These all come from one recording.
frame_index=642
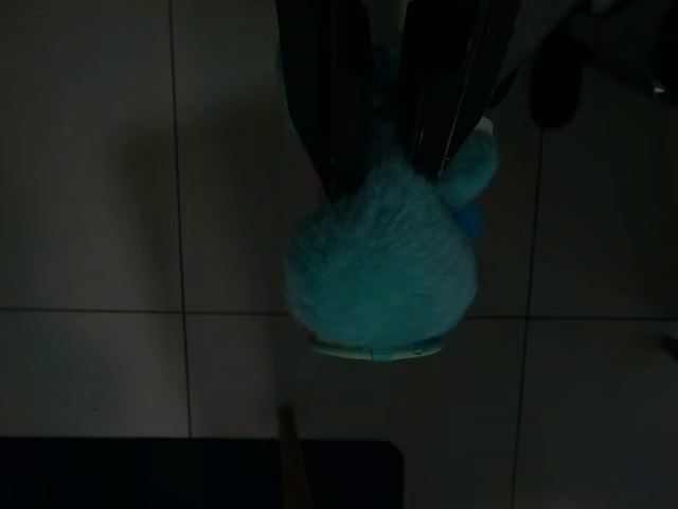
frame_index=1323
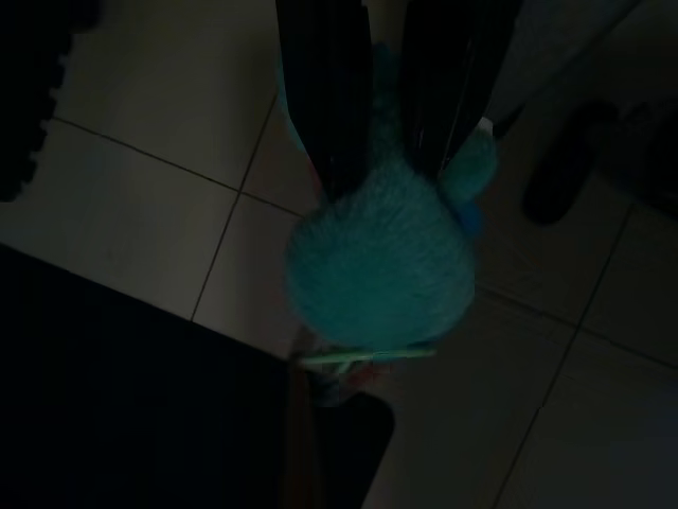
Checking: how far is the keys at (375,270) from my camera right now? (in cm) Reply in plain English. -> The keys at (375,270) have a depth from the camera of 10.3 cm.
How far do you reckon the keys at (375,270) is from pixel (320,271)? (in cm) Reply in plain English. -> The Euclidean distance from the keys at (375,270) to pixel (320,271) measures 1.4 cm.
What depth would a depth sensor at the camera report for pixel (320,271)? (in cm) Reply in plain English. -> The z-distance from the camera to pixel (320,271) is 9.8 cm.
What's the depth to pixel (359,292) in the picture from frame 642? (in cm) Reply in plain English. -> Pixel (359,292) in the picture from frame 642 sits 9.8 cm from the camera.
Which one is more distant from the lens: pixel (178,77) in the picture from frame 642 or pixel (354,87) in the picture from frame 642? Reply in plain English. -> Of pixel (178,77) in the picture from frame 642 and pixel (354,87) in the picture from frame 642, the one sitting further away is pixel (178,77) in the picture from frame 642.
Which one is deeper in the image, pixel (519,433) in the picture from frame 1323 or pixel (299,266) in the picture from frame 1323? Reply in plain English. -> Comparing how far pixel (299,266) in the picture from frame 1323 and pixel (519,433) in the picture from frame 1323 are from the camera, the farther is pixel (519,433) in the picture from frame 1323.
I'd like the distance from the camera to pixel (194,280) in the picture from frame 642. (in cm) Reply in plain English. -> Looking through the camera, pixel (194,280) in the picture from frame 642 is about 77.0 cm away.
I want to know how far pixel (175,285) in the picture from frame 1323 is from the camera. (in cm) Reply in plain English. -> The image puts pixel (175,285) in the picture from frame 1323 at a depth of 73.6 cm.
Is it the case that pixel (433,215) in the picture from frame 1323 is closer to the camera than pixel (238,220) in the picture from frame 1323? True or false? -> True
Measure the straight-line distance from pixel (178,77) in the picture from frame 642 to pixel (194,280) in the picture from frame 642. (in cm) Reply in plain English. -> From pixel (178,77) in the picture from frame 642 to pixel (194,280) in the picture from frame 642 it is 35.1 cm.
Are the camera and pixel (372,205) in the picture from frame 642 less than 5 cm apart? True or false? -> False
